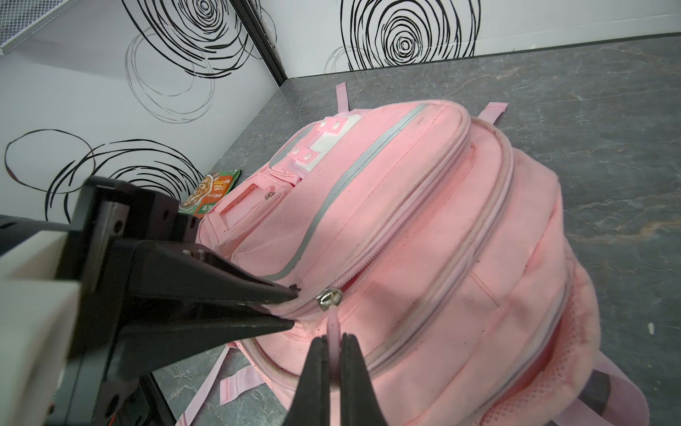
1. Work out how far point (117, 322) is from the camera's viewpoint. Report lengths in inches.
It's about 3.8 in away.
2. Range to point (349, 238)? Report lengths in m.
Estimated at 0.154 m.
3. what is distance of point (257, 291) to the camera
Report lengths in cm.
That's 12.6 cm.
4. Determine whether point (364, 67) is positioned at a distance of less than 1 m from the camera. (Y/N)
Y
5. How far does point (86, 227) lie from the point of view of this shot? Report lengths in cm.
Close to 10.2 cm.
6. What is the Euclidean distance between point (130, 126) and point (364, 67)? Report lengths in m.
~0.593 m
